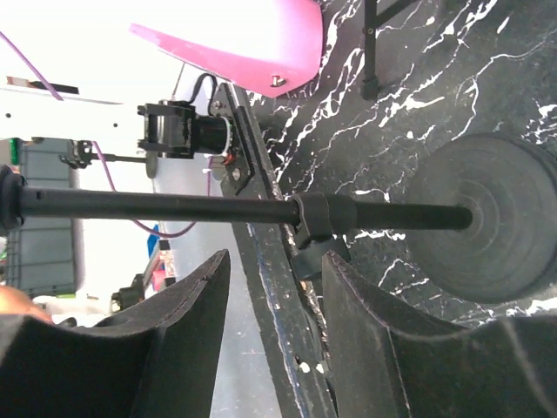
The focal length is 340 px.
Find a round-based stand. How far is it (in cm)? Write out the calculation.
Location: (499, 260)
Edge pixels: (482, 135), (482, 302)
Size in pixels = 302 − 135 = 167 px
Actual size ≈ 11.6 cm
Distance from the camera = focal length × actual size ÷ size in pixels = 340 × 11.6 ÷ 167 = 23.6 cm
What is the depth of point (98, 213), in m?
0.14
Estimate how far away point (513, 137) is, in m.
0.22
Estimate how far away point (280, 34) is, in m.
0.36
